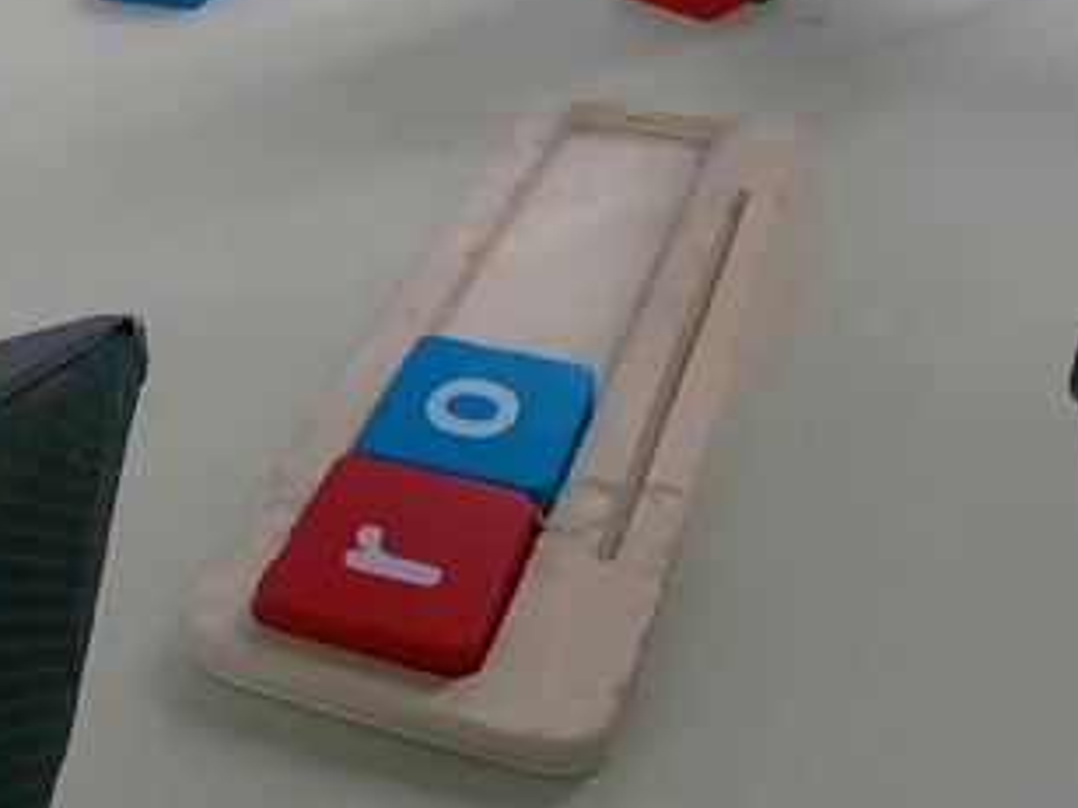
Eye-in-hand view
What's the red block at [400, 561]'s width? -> 32 mm
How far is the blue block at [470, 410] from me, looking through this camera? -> 211 mm
